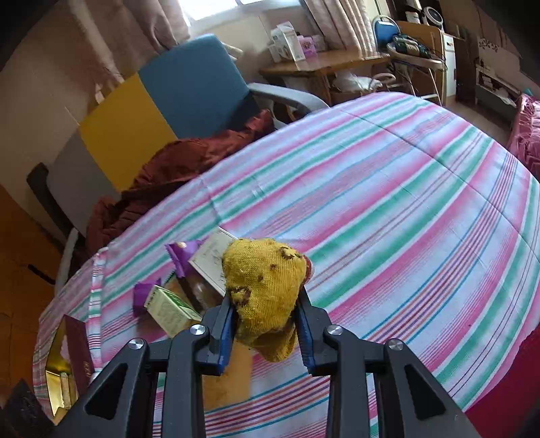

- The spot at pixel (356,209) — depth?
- approx. 23.0 centimetres
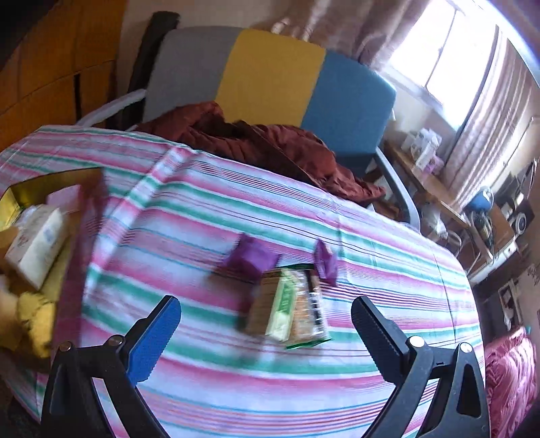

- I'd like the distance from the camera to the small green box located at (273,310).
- approx. 19.2 centimetres
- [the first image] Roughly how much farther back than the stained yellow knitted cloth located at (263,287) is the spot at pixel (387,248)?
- approx. 9.7 centimetres
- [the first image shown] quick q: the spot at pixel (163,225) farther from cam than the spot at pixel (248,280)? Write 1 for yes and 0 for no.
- 1
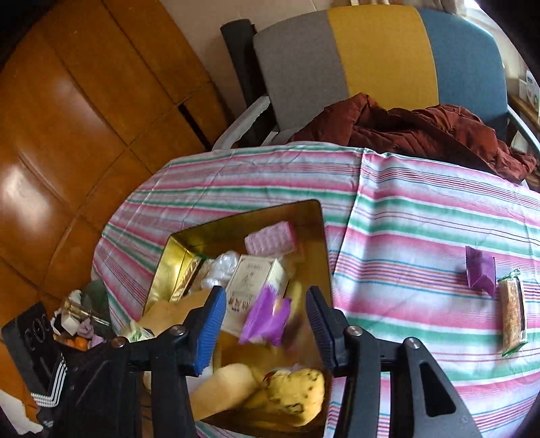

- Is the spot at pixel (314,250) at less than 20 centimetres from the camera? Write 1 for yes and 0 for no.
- 0
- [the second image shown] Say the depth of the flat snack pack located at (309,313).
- approx. 22.2 centimetres
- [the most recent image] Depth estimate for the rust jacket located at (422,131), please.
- approx. 32.0 centimetres
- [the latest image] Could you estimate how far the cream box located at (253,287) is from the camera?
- approx. 22.5 centimetres
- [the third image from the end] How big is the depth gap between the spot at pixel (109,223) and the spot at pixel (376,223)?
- approx. 30.6 centimetres
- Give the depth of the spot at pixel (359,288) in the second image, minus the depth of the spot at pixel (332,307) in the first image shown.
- 11.0 centimetres
